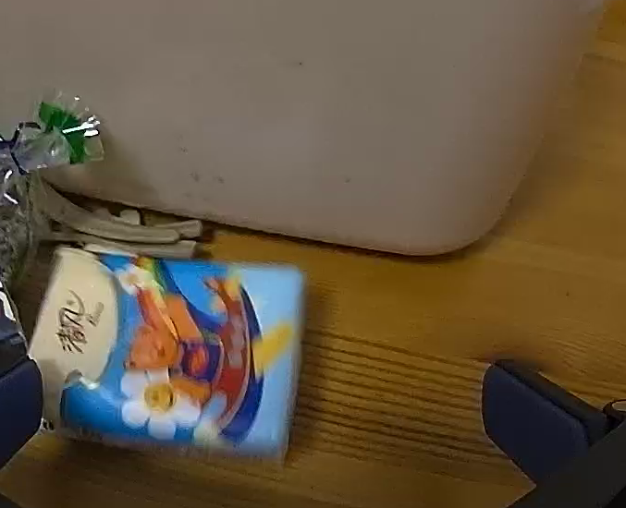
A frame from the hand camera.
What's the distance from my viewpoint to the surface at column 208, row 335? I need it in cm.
~15.9 cm
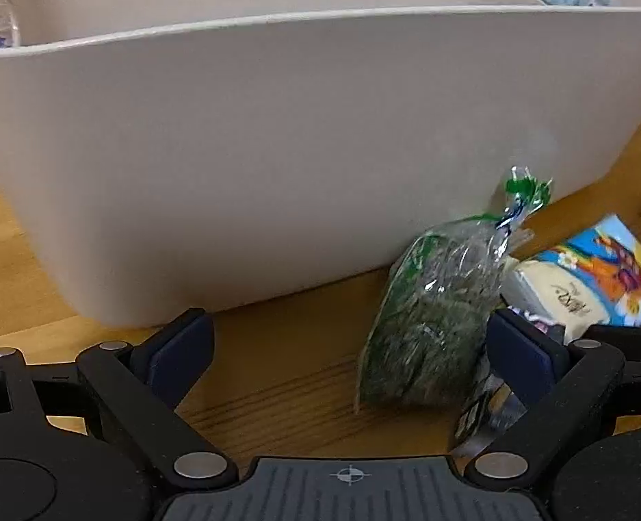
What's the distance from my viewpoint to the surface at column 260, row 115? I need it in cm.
~10.3 cm
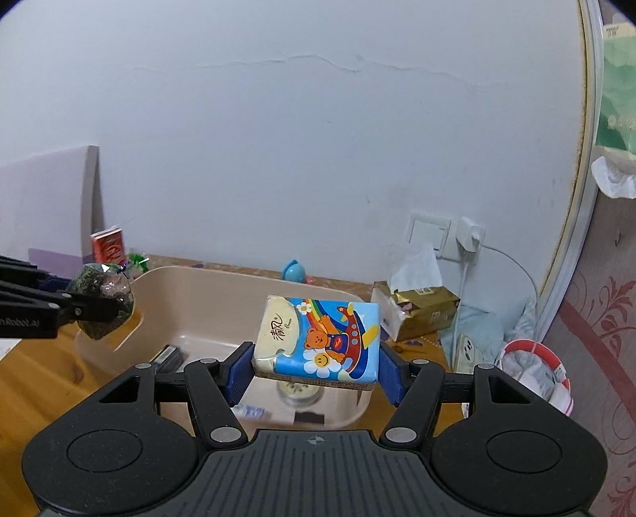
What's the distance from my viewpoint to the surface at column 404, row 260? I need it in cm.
~50.9 cm
